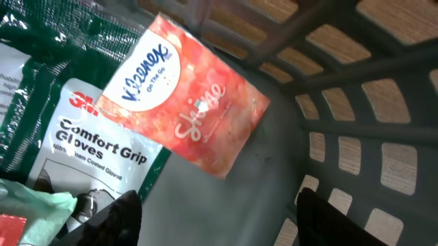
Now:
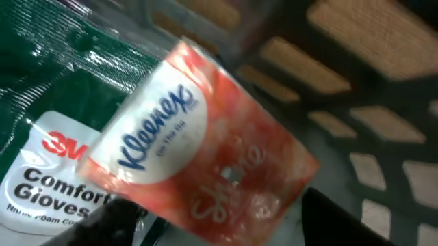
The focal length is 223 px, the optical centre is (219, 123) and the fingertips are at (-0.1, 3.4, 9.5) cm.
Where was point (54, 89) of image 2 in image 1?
[74, 63]
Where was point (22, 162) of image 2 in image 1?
[58, 114]
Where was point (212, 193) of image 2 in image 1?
[189, 118]
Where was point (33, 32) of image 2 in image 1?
[56, 23]
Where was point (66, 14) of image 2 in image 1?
[79, 8]
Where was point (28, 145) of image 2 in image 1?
[60, 102]
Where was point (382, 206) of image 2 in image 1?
[320, 132]
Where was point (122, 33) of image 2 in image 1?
[120, 18]
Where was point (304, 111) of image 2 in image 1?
[257, 66]
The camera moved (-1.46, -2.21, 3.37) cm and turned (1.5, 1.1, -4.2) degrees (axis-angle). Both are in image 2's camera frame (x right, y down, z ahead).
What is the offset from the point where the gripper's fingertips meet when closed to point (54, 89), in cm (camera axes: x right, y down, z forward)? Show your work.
Same point in image 1: (74, 63)
Lens distortion: small
Corrected for the turn = (74, 63) rotated by (-1.5, -1.1, 4.2) degrees = (74, 58)
Shift in y = 58 - 89 = -31 px
Pixels from centre = 58 - 123 = -65 px
Depth = (focal length × move down - pixels from centre × move ahead) / shift = (223 × (-2.21) - (-65) × 3.37) / (-31) = (-492.83 - (-219.05)) / (-31) = -273.78 / (-31) = 8.8 cm
Right of the camera = (x - centre x) × depth / focal length = (54 - 219) × 8.8 / 223 = -6.5 cm
Down from the camera = (y - centre y) × depth / focal length = (89 - 123) × 8.8 / 223 = -1.3 cm
From the fingertips = (right, down, depth) - fingertips = (-6.5, -1.3, 8.8) - (-0.1, 3.4, 9.5) = (-6.4, -4.7, -0.7) cm
Would the fingertips close on that exact spot? no
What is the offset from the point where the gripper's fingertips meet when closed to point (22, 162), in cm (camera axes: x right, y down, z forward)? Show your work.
Same point in image 1: (58, 114)
Lens distortion: small
Corrected for the turn = (58, 114) rotated by (-1.5, -1.1, 4.2) degrees = (53, 108)
Shift in y = 108 - 162 = -54 px
Pixels from centre = 108 - 123 = -15 px
Depth = (focal length × move down - pixels from centre × move ahead) / shift = (223 × (-2.21) - (-15) × 3.37) / (-54) = (-492.83 - (-50.55)) / (-54) = -442.28 / (-54) = 8.2 cm
Right of the camera = (x - centre x) × depth / focal length = (22 - 219) × 8.2 / 223 = -7.2 cm
Down from the camera = (y - centre y) × depth / focal length = (162 - 123) × 8.2 / 223 = 1.4 cm
From the fingertips = (right, down, depth) - fingertips = (-7.2, 1.4, 8.2) - (-0.1, 3.4, 9.5) = (-7.1, -2.0, -1.3) cm
Would the fingertips close on that exact spot? no
